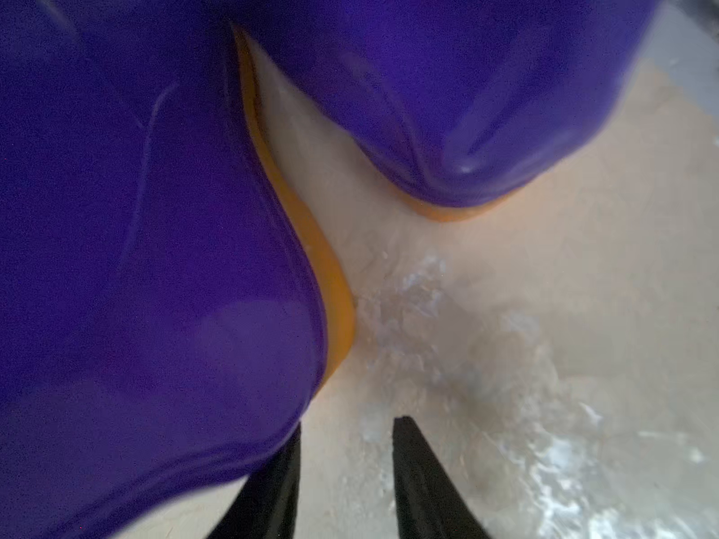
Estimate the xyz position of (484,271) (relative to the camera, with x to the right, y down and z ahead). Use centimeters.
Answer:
(4.4, 0.1, 11.0)

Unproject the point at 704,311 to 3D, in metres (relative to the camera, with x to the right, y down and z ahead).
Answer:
(0.099, 0.011, 0.091)

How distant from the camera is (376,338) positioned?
0.121 meters

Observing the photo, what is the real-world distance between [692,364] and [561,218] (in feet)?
0.169

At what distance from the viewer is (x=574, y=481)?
0.097m

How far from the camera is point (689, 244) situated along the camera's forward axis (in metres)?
0.093

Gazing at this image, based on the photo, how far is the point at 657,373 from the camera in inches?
3.67

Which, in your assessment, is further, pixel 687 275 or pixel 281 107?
pixel 281 107

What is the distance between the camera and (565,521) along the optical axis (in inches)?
3.83

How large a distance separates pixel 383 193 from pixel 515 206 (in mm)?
48

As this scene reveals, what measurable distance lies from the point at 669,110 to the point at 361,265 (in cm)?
10.9

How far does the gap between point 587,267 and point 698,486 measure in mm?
62

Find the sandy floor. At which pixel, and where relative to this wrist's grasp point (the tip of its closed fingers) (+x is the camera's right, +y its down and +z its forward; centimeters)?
[527,303], offset (6.0, -3.9, 0.9)

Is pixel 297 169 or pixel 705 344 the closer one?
pixel 705 344

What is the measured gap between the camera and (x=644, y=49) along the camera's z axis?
0.101 m

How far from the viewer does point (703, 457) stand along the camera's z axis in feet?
0.291

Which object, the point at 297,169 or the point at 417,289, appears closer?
the point at 417,289

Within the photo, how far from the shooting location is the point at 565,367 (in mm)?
100
